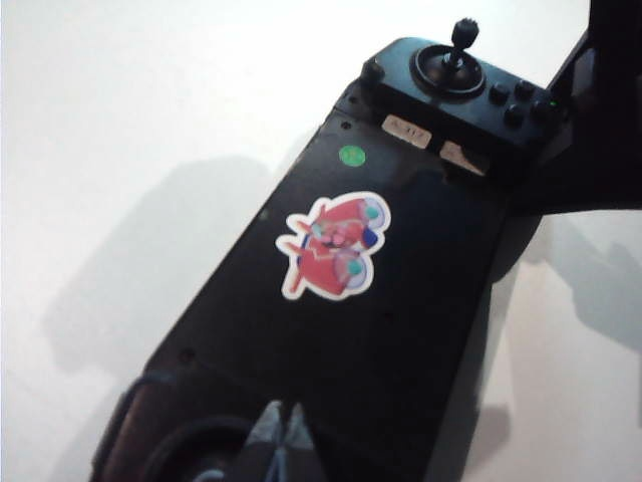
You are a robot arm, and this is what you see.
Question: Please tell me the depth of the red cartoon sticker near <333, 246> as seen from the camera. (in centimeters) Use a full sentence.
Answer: The range from the camera to the red cartoon sticker near <333, 246> is 15.0 cm.

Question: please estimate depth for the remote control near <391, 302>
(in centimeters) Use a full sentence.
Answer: In this image, the depth of the remote control near <391, 302> is roughly 14.2 cm.

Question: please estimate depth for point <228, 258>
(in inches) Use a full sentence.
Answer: Point <228, 258> is at a depth of 5.7 in.

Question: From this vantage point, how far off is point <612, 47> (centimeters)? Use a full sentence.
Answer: In this image, the depth of point <612, 47> is roughly 13.8 cm.

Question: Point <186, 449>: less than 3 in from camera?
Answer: no

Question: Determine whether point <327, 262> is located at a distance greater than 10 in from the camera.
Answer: no

